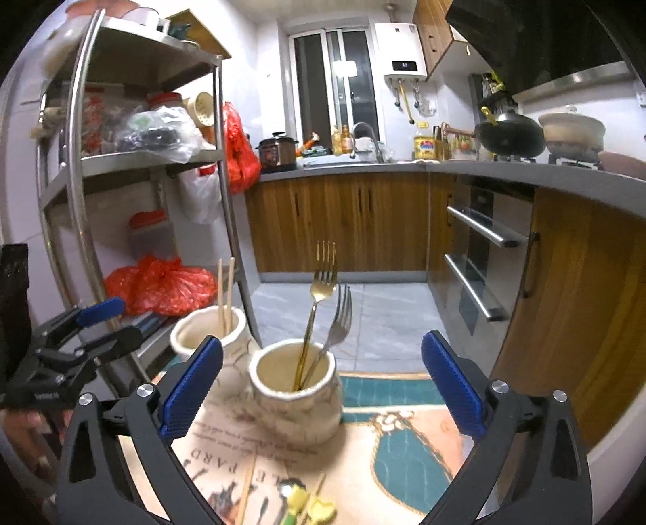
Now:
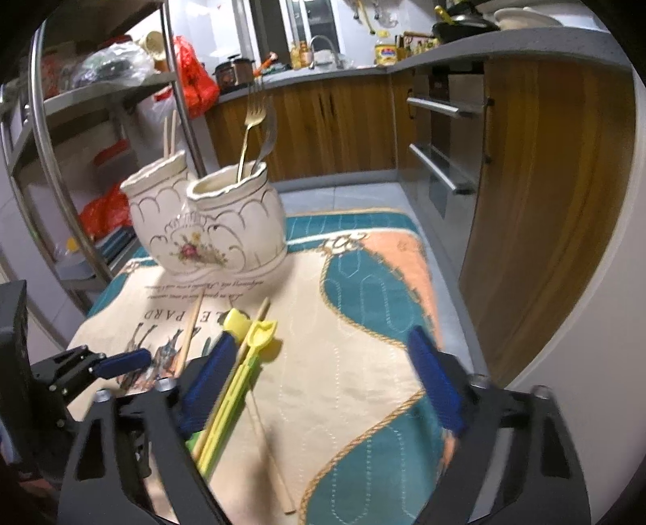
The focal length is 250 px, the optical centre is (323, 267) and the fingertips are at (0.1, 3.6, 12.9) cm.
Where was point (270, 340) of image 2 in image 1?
[329, 516]
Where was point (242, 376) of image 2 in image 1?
out of view
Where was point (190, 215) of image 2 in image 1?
[253, 396]
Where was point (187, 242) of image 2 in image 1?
[246, 413]
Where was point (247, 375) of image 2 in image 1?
out of view
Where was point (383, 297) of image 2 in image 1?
[426, 483]
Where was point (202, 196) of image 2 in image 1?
[273, 395]
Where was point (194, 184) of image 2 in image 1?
[257, 360]
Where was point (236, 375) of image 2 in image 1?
out of view
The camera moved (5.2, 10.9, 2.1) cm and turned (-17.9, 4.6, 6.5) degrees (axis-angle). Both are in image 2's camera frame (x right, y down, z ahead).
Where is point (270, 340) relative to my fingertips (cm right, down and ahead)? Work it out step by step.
Same point in image 1: (329, 516)
Lens distortion: too large to triangulate
Depth by eye ≈ 17.0 cm
Right of the camera ≈ -3.8 cm
Down from the camera ≈ 5.2 cm
Offset = (right, down, depth) - fingertips = (-3.8, 5.2, 17.0) - (0.1, 3.6, 12.9) = (-3.9, 1.6, 4.1) cm
Between the fingers? no
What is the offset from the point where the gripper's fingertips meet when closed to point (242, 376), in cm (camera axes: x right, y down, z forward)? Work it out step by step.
Same point in image 1: out of view, so can't triangulate
Depth by eye ≈ 15.2 cm
Right of the camera ≈ -5.5 cm
Down from the camera ≈ 7.4 cm
Offset = (right, down, depth) - fingertips = (-5.5, 7.4, 15.2) - (0.1, 3.6, 12.9) = (-5.6, 3.8, 2.3) cm
Between the fingers? no
